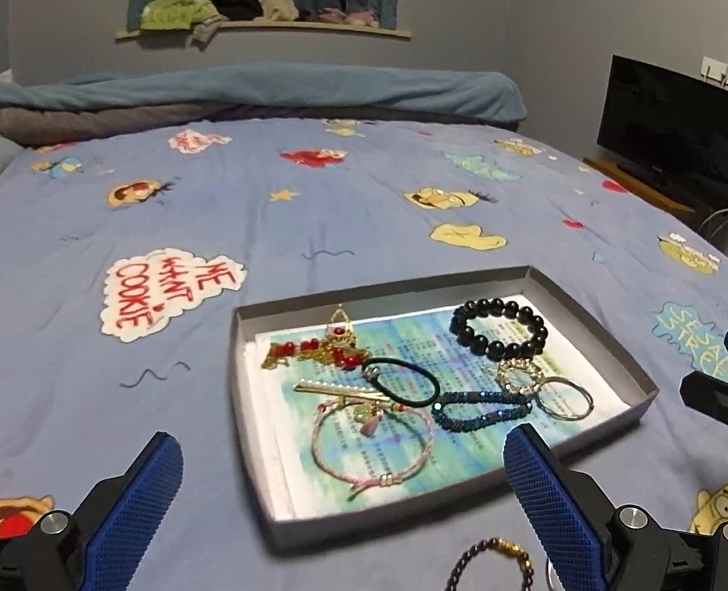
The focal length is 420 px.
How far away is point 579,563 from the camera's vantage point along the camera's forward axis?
62 mm

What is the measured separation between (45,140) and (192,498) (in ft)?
3.640

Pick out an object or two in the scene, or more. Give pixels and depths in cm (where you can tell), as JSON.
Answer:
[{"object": "black bead bracelet", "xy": [500, 330]}, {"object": "shallow grey tray", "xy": [587, 320], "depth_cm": 33.7}, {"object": "black hair tie", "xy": [402, 380]}, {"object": "blue cartoon bedspread", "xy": [76, 253], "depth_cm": 42.0}, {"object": "blue bead bracelet", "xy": [480, 411]}, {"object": "television", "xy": [675, 132], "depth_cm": 116.9}]

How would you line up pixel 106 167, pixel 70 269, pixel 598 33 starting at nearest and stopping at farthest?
pixel 70 269, pixel 106 167, pixel 598 33

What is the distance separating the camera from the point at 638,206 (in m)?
0.759

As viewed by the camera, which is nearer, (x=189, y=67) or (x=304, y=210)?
(x=304, y=210)

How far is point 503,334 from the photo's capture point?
0.362 metres

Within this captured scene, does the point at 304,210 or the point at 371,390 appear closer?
the point at 371,390

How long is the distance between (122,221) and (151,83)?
695mm

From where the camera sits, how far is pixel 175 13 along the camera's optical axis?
1.575 metres

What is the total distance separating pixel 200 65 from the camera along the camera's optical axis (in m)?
1.836

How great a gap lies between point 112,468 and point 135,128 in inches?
38.67

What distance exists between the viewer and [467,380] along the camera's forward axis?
31.1cm

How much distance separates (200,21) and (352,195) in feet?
5.965

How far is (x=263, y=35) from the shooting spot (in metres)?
1.860

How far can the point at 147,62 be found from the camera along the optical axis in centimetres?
170.9

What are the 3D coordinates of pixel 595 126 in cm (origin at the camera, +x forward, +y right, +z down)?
(170.2, 115.1, -85.1)

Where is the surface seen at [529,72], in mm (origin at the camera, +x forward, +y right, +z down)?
(2074, 990, -1337)
